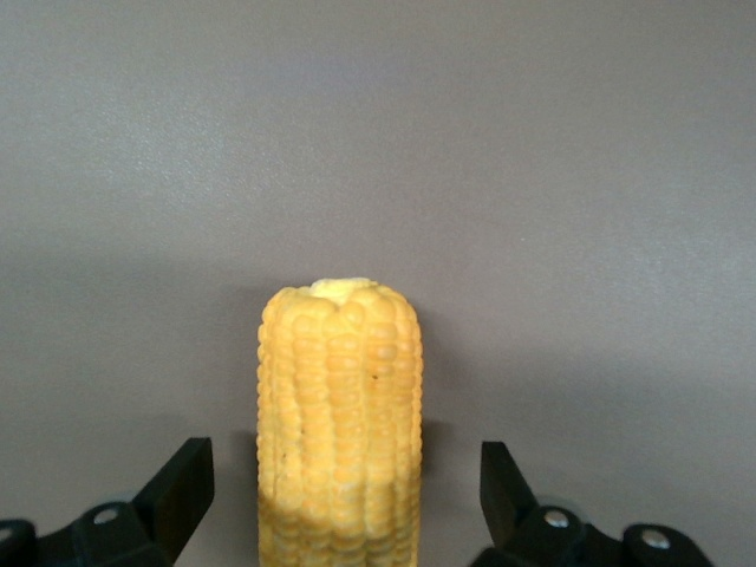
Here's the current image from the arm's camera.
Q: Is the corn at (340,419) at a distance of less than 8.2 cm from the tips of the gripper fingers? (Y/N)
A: Y
